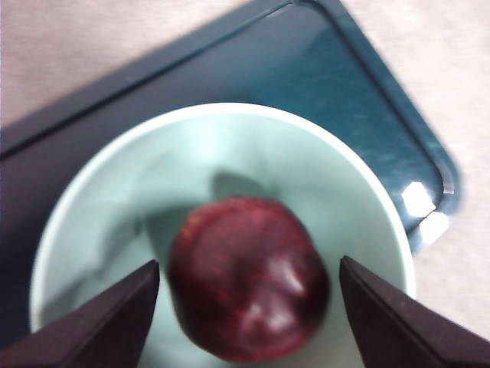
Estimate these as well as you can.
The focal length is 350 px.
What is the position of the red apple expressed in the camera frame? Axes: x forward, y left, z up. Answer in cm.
[10.7, 0.1, -2.9]
